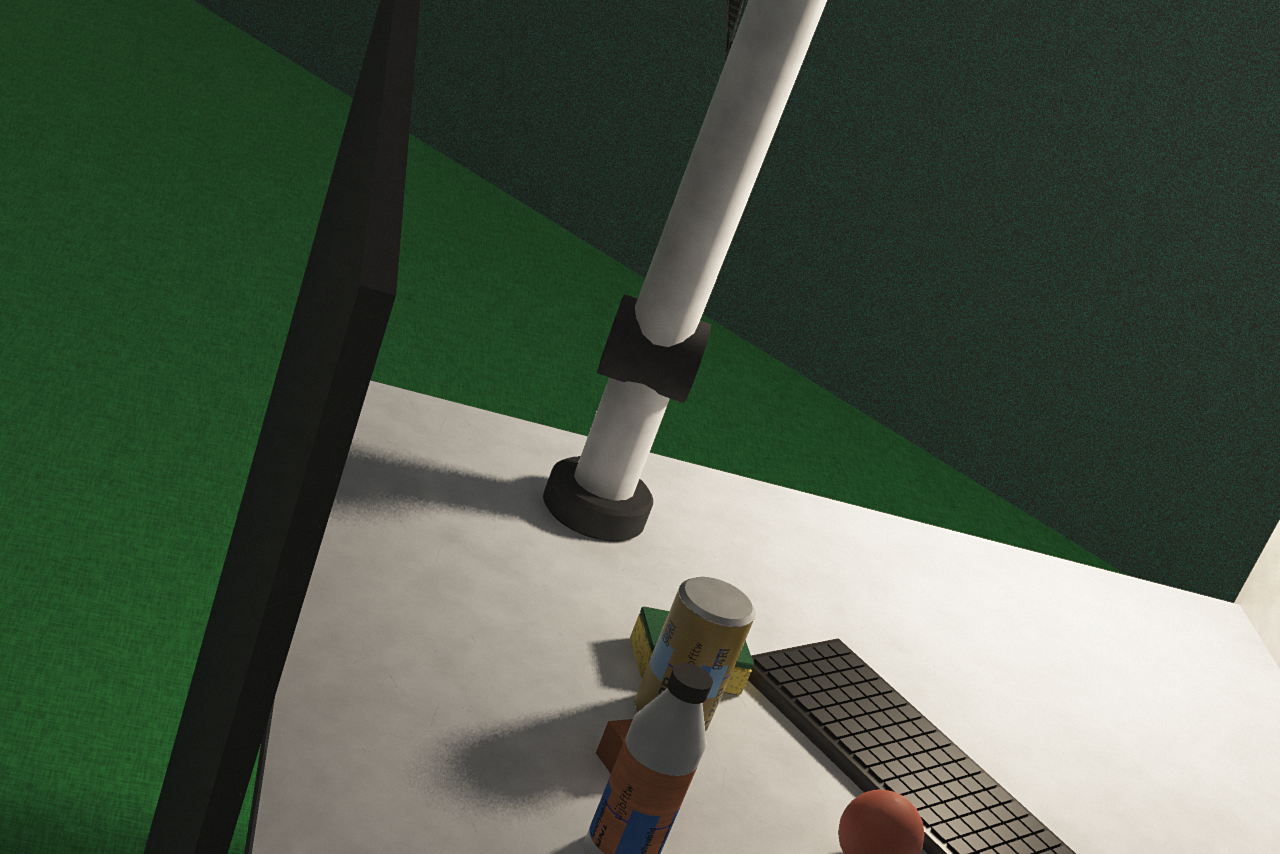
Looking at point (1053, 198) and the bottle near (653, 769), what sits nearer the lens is the bottle near (653, 769).
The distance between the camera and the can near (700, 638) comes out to 1.57 m.
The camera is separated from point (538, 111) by 4.58 m.
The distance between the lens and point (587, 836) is 1.45 m.
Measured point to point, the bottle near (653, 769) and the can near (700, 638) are 0.20 m apart.
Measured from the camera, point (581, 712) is 1.61 m away.
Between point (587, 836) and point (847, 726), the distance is 0.32 m.
